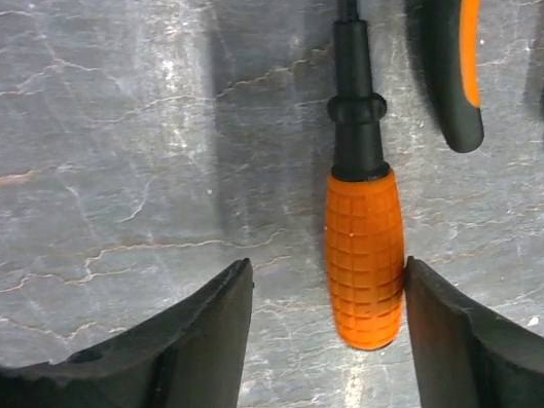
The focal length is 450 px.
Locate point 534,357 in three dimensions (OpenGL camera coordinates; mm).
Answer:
(42, -25, -66)

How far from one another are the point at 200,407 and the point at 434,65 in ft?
0.33

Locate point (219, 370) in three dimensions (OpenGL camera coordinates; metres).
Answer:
(-0.012, -0.039, -0.106)

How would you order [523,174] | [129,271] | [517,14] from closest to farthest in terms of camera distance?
1. [517,14]
2. [523,174]
3. [129,271]

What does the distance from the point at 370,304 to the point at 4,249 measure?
12.5 centimetres

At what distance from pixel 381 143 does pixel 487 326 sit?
6.2 cm

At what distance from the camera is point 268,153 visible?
0.14 meters

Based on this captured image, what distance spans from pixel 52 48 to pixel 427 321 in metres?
0.12

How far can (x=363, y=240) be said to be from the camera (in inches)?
5.09

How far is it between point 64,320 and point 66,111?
0.08 metres

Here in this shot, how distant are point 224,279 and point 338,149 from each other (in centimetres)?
4.9

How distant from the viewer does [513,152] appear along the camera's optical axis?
0.460ft

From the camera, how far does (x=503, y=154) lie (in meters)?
0.14

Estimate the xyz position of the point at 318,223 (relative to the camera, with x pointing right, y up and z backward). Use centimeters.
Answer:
(1.7, -0.7, -15.5)

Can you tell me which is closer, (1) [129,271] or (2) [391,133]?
(2) [391,133]

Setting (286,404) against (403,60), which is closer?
(403,60)

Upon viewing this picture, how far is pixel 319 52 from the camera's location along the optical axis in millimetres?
128

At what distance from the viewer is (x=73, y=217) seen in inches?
6.17

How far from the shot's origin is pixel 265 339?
182mm

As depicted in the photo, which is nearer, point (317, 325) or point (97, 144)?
point (97, 144)

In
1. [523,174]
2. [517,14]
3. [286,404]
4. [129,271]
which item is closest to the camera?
[517,14]

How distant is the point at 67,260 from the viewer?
0.542 feet

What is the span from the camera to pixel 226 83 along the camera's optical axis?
134 mm
